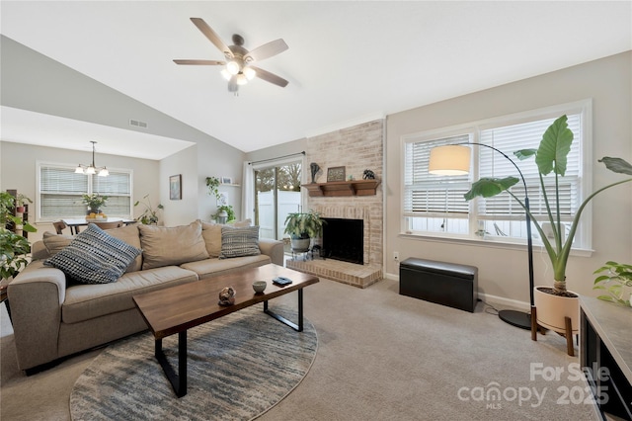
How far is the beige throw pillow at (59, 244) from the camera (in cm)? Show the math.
Edges: (42, 237), (74, 237)
Physical span ≈ 28.8 cm
Span in the image = 74 − 42 = 32 px
Focal length ≈ 250 px
Depth = focal length × physical span ÷ span in the image = 250 × 28.8 ÷ 32 = 225.0 cm
